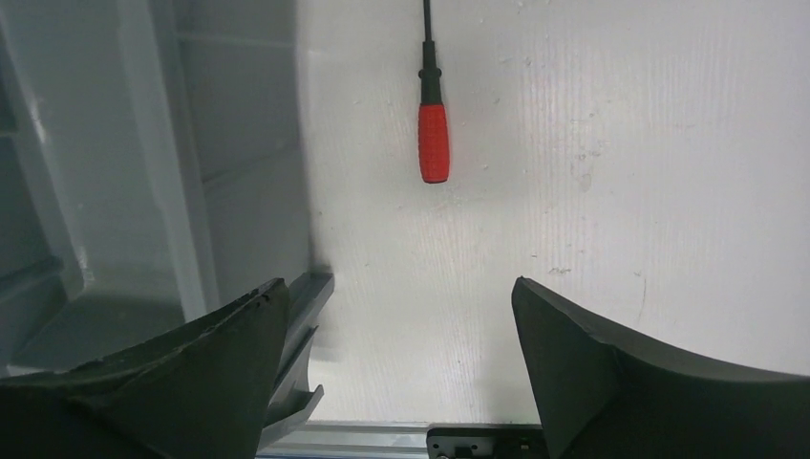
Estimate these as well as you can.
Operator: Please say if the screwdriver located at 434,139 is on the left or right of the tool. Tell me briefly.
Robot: From the hand's current position, the screwdriver located at 434,139 is to the right.
